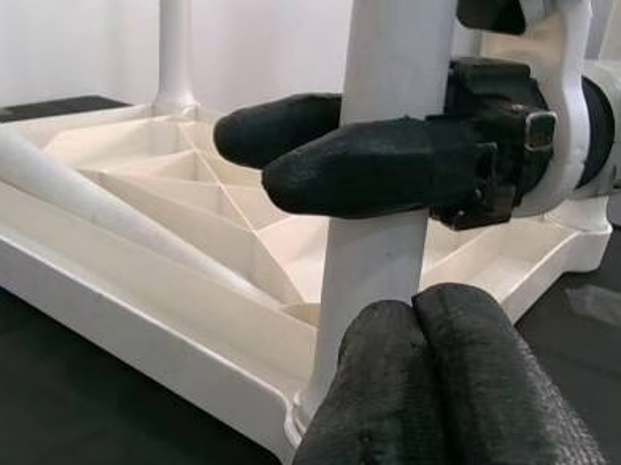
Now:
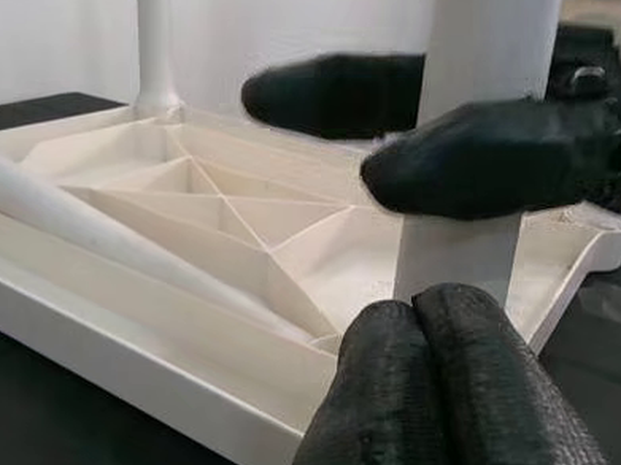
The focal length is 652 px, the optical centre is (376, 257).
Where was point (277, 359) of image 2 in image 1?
[272, 328]
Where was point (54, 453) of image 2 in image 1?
[64, 406]
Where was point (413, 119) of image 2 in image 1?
moved
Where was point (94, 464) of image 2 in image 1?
[99, 417]
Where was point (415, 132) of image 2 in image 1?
moved
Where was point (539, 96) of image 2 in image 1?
moved
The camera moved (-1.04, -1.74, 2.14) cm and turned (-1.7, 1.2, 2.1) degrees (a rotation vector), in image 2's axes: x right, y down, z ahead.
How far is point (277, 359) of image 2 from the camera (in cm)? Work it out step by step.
In image 1: (272, 328)
Lens distortion: small
Without the rotation = (272, 328) rotated by (1.7, -1.2, -2.1) degrees = (261, 313)
Disparity in y = 313 − 359 = -46 px
Pixels from centre = 313 − 257 = 56 px
Depth = (focal length × move down − pixels from centre × move ahead) / disparity = (652 × (-1.74) − 56 × 2.14) / (-46) = (-1134.48 − 119.84) / (-46) = -1254.32 / (-46) = 27.3 cm
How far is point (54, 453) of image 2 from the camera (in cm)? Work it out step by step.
In image 1: (64, 406)
Lens distortion: small
Without the rotation = (64, 406) rotated by (1.7, -1.2, -2.1) degrees = (55, 399)
Disparity in y = 399 − 453 = -54 px
Pixels from centre = 399 − 257 = 142 px
Depth = (focal length × move down − pixels from centre × move ahead) / disparity = (652 × (-1.74) − 142 × 2.14) / (-54) = (-1134.48 − 303.88) / (-54) = -1438.36 / (-54) = 26.6 cm
